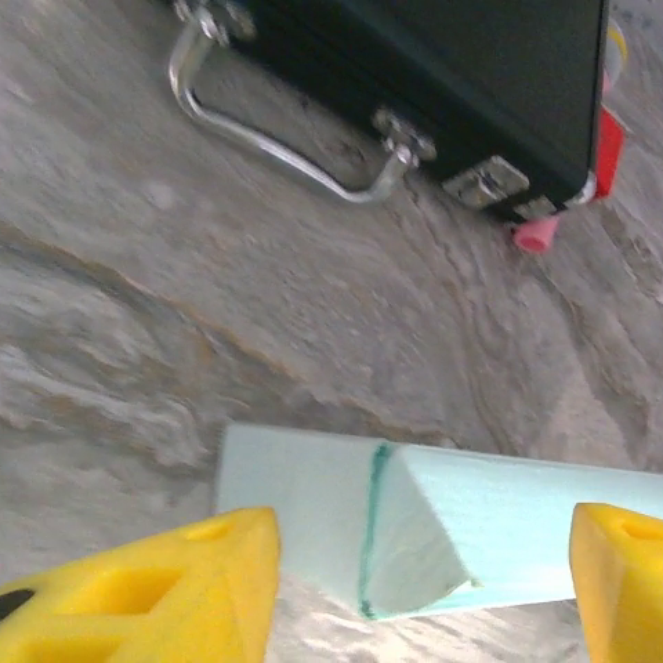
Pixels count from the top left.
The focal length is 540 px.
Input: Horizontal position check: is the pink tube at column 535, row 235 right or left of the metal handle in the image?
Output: right
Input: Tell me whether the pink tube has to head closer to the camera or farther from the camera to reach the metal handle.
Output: closer
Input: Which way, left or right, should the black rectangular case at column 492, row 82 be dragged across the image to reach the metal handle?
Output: left
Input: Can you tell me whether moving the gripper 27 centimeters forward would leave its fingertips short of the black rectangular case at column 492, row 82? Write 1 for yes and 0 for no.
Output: 0
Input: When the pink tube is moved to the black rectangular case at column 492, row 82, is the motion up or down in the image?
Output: up
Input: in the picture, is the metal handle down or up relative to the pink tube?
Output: up
